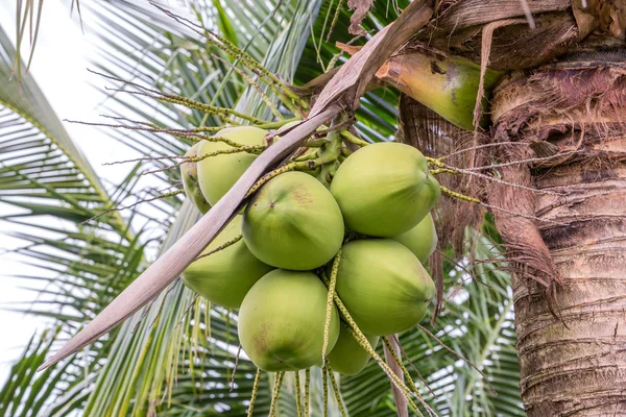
Prompt: Estimate the unripe coconut @ <384, 189>'s real width, not how big it looks in the image. Reply in plain English.
Response: Around 0.18m, I'd say.

Prompt: The thin green stem @ <330, 305> — how wide is it in reality? Reply in plain English.
Response: About 0.01m across.

Prompt: What's the bunch of coconut @ <309, 247>'s width? Reply in plain English.
Response: 0.44m, roughly.

